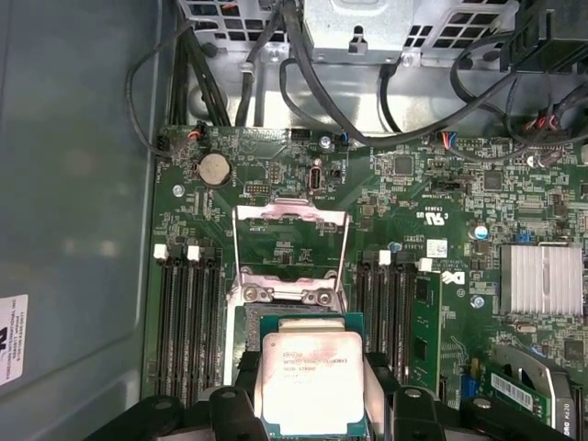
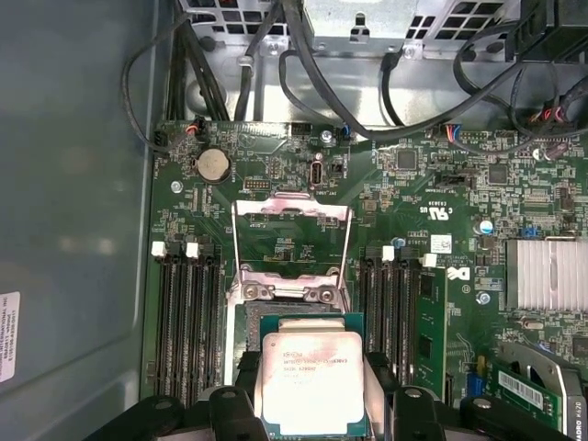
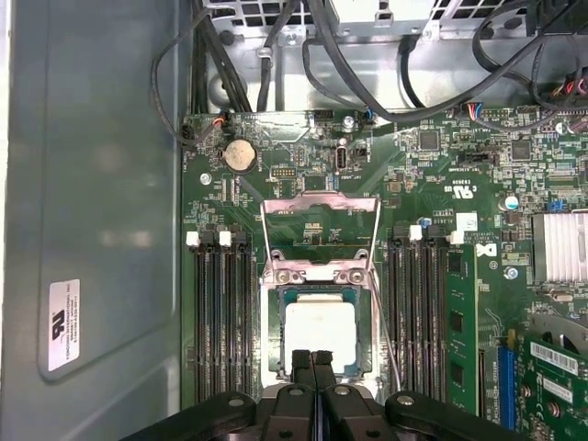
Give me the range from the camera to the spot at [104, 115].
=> 15.8 centimeters
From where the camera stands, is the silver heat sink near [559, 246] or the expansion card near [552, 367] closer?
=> The expansion card
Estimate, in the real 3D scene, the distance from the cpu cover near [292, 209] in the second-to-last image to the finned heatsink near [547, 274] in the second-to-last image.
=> 15.8 centimeters
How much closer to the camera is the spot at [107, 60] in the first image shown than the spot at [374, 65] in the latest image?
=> 7.4 centimeters
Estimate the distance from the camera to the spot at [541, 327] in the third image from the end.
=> 22.8 centimeters
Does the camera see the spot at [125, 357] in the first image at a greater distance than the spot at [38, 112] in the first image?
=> Yes
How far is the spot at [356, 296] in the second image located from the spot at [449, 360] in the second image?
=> 6.9 centimeters
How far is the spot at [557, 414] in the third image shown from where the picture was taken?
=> 17.9 centimeters
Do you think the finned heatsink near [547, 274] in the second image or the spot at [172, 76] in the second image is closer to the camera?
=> The finned heatsink near [547, 274] in the second image
